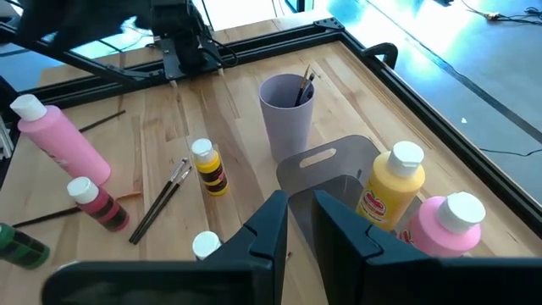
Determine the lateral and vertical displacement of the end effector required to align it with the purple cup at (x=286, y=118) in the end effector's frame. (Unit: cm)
Right 0.2cm / down 2.8cm
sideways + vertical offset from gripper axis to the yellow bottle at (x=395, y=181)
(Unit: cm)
Right 10.0cm / down 5.9cm
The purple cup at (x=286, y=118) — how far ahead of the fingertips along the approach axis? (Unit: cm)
25.2cm
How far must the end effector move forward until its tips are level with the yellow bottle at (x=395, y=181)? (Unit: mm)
132mm
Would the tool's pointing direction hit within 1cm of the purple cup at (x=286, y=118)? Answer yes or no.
No
